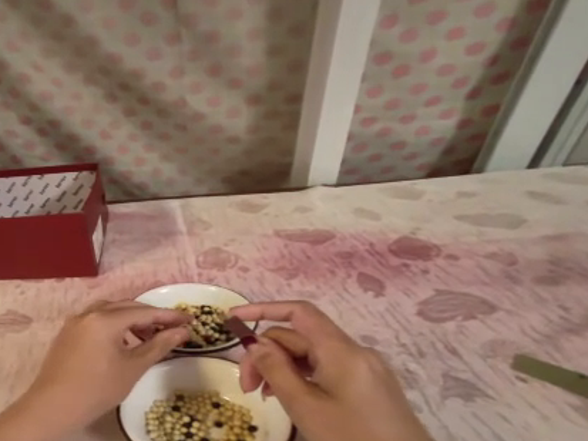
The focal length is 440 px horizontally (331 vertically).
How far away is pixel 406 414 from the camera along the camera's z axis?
0.259 m

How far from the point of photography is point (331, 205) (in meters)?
0.731

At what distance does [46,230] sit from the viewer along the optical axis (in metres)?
0.453

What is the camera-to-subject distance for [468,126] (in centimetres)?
96.5

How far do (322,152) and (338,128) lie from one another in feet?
0.157

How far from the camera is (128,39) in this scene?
2.237 ft

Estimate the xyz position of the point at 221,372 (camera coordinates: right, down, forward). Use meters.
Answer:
(-0.047, 0.152, 0.334)

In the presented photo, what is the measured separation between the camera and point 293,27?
0.760 metres

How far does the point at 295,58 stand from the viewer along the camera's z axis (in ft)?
2.601

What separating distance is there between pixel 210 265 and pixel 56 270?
0.604ft

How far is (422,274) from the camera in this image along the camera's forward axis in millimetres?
562

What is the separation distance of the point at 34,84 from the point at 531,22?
2.302ft

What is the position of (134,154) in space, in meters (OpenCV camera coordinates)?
(-0.283, -0.174, 0.834)

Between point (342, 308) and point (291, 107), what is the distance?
1.702 ft

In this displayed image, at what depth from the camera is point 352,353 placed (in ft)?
0.846

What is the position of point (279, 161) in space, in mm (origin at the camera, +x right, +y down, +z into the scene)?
(-30, -144, 917)

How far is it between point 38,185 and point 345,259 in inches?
16.84

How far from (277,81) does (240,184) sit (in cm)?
25.0
